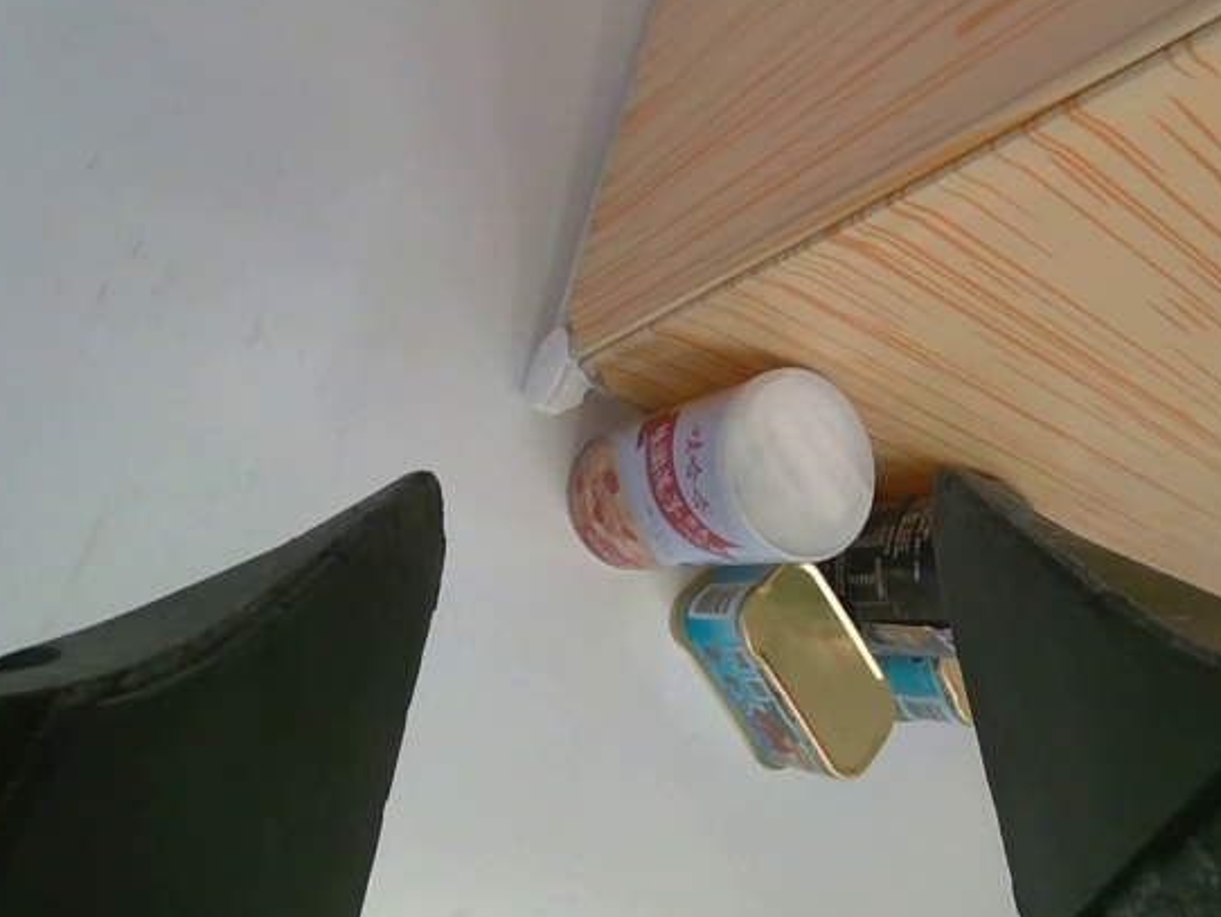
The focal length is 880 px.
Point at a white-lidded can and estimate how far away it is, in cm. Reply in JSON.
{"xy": [726, 499], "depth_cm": 28.4}
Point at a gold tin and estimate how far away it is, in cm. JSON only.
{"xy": [805, 668], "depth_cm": 36.8}
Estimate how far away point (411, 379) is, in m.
0.351
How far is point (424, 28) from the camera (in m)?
0.386
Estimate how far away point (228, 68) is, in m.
0.336
